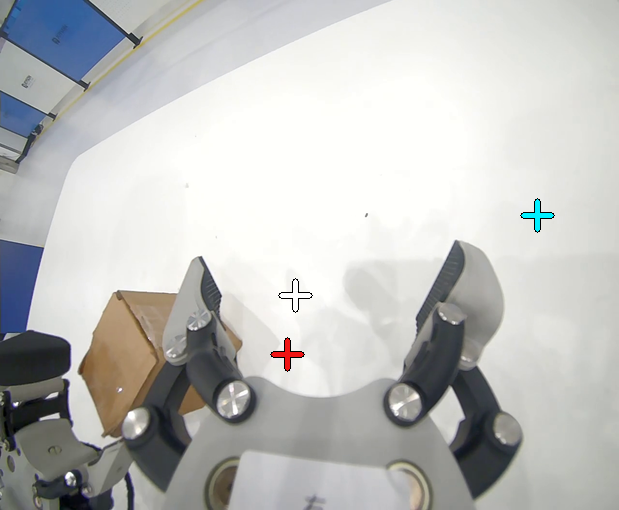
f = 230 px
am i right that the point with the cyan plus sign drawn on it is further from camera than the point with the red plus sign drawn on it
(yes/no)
No
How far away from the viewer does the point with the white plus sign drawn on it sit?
About 20.3 cm from the camera.
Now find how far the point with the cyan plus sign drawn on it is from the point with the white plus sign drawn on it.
Estimated: 18.0 cm.
